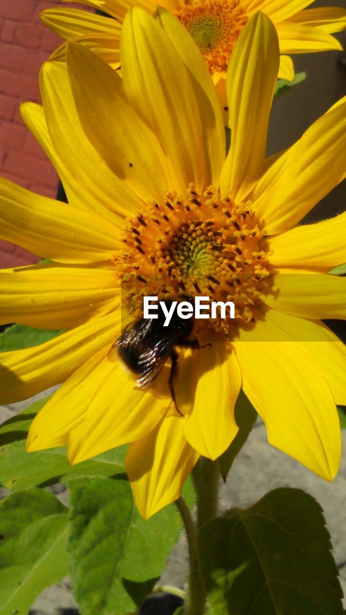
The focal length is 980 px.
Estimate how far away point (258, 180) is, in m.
0.204
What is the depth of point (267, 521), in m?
0.214
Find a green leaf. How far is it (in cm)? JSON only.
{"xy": [242, 435], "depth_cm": 18.9}
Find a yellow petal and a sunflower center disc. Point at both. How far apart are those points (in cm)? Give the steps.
Yellow petal: at (250, 103), depth ≈ 19.5 cm
Sunflower center disc: at (194, 255), depth ≈ 21.1 cm
Difference across the image ≈ 3.1 cm
Depth difference = 21.1 − 19.5 = 1.6 cm
Straight-line distance = √(difference across the image² + depth difference²) = √(3.1² + 1.6²) = 3.5 cm
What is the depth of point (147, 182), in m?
0.217
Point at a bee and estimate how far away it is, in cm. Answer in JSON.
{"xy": [155, 347], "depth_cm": 20.9}
